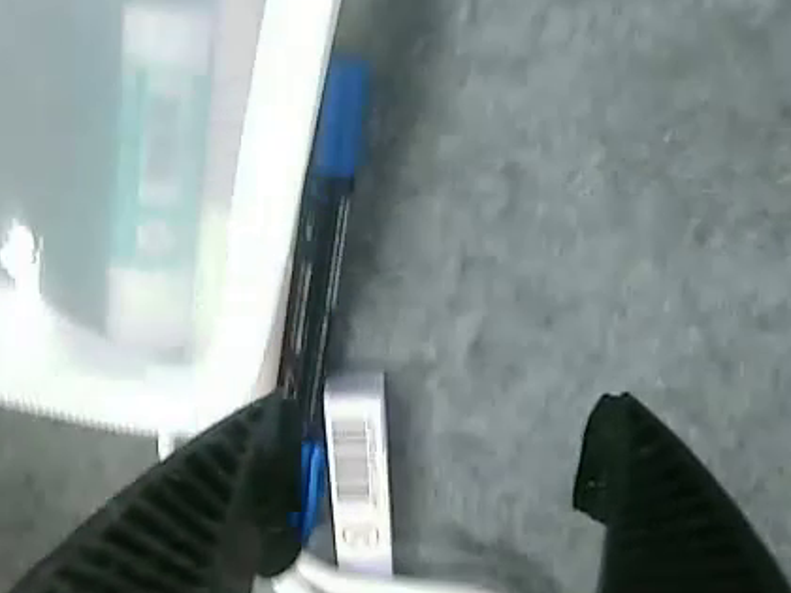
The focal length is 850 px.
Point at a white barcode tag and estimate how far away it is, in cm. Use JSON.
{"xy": [360, 475], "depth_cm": 22.7}
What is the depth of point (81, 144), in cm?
19.8
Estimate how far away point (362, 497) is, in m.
0.229
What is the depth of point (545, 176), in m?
0.197
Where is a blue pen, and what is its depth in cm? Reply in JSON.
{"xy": [338, 147], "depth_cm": 19.4}
